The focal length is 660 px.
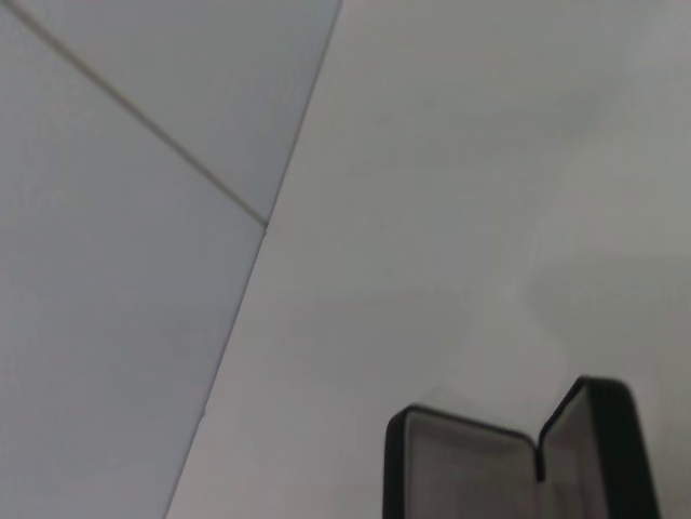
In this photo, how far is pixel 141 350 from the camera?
35.1 centimetres

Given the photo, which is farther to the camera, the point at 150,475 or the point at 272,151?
the point at 272,151

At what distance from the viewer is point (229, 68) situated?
0.418 m

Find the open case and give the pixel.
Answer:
(464, 465)

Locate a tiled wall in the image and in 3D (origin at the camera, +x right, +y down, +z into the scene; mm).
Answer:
(130, 270), at (-109, 4, 347)

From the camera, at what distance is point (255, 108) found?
43.6 centimetres

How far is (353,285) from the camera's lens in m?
0.369

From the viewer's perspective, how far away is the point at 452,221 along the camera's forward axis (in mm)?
354

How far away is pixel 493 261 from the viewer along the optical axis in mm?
326

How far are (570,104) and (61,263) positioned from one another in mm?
272

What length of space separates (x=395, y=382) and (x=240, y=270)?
141mm

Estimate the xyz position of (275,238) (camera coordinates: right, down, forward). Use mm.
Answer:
(-41, -16, 429)

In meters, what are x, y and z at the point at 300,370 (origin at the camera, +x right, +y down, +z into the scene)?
(-0.020, 0.059, 0.357)

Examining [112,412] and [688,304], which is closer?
[688,304]

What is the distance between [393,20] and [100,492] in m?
0.374

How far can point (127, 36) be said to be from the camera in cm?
35.6

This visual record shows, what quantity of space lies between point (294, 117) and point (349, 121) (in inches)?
1.65

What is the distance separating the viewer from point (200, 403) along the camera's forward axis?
15.00 inches
